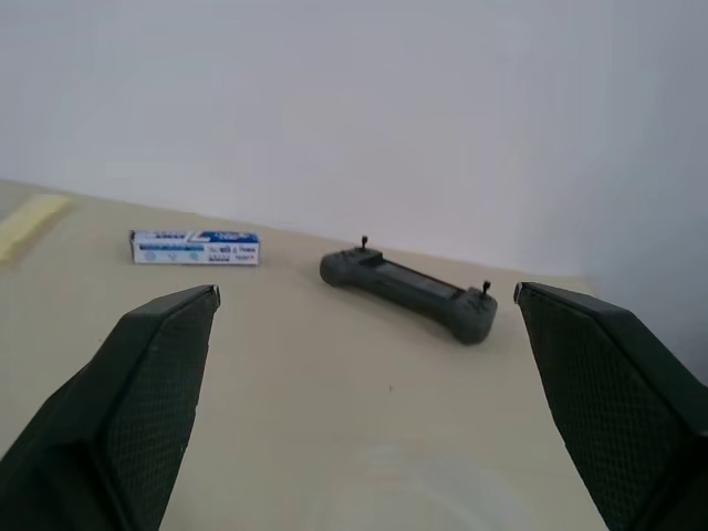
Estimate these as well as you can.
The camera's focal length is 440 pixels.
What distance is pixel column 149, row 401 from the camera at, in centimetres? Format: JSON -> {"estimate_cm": 6.7}
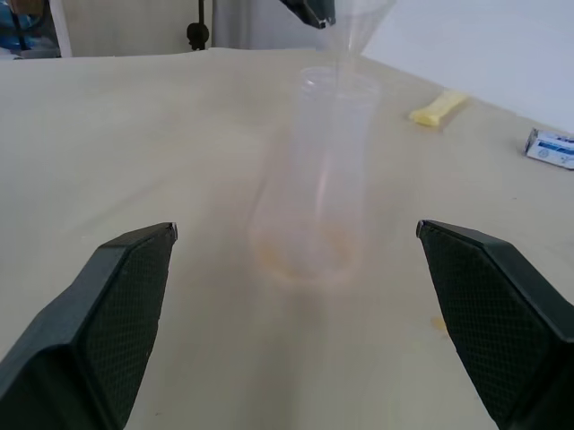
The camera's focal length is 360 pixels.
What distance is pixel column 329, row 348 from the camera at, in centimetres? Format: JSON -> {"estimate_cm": 20.5}
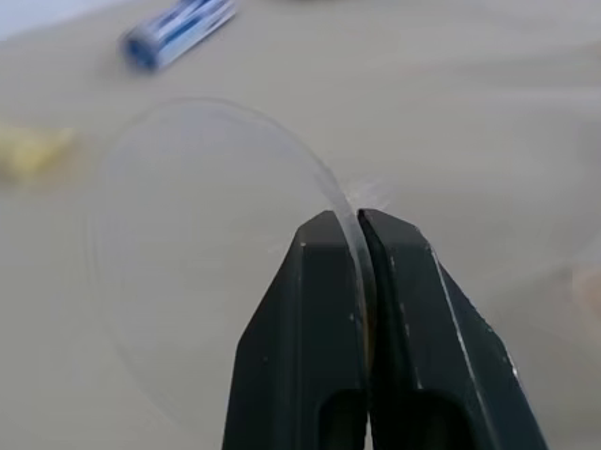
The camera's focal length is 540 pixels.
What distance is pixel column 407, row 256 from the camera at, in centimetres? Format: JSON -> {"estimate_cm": 7.4}
